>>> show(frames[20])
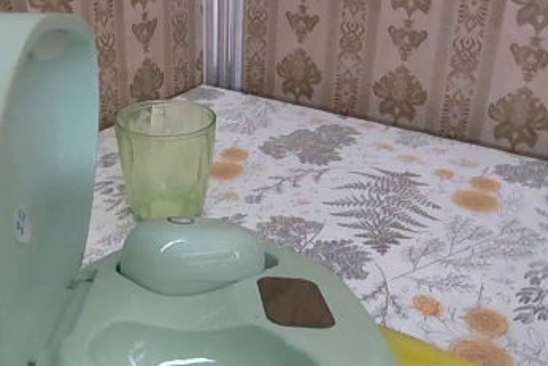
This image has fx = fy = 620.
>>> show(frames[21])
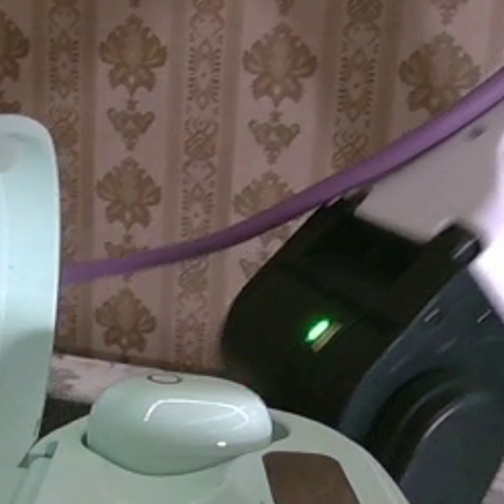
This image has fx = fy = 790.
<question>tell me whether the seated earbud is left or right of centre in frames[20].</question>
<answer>left</answer>
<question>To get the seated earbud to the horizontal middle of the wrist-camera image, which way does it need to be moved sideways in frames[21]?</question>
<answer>right</answer>
